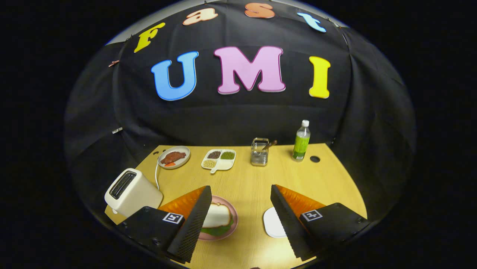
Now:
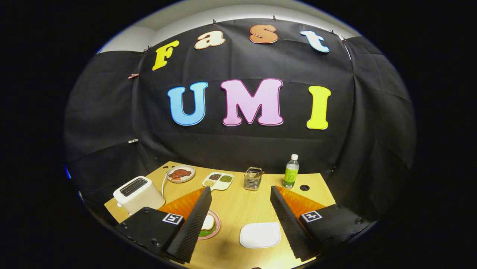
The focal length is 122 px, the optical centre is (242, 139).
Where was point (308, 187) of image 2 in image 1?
[318, 159]
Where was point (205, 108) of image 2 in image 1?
[196, 78]
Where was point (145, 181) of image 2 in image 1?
[134, 174]
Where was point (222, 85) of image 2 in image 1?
[215, 52]
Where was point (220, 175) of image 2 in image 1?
[219, 152]
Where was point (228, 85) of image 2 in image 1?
[223, 52]
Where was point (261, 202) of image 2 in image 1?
[273, 180]
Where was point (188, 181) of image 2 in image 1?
[183, 165]
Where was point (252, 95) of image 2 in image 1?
[250, 61]
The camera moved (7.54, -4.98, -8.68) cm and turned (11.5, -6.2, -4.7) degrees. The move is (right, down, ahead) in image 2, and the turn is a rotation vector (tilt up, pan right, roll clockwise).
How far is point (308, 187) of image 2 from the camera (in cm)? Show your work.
Same point in image 1: (318, 159)
Lens distortion: too large to triangulate
Estimated depth ≈ 53.5 cm
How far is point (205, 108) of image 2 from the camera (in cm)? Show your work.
Same point in image 1: (196, 78)
Lens distortion: too large to triangulate
Estimated depth ≈ 72.7 cm
